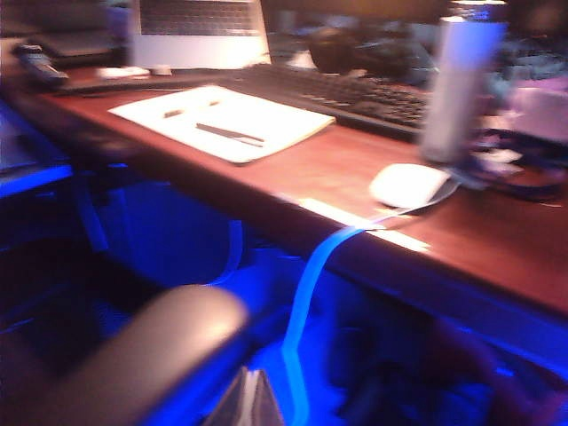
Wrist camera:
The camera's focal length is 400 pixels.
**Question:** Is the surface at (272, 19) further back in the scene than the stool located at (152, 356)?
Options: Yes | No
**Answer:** Yes

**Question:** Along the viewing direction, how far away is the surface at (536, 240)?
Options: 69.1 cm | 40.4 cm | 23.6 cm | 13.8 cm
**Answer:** 40.4 cm

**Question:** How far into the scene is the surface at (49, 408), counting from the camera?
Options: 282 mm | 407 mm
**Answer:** 282 mm

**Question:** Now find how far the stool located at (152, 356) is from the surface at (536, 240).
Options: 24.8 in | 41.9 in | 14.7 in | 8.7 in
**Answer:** 14.7 in

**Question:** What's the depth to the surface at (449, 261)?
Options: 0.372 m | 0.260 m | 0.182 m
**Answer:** 0.372 m

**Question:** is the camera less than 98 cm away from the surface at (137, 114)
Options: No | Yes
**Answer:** Yes

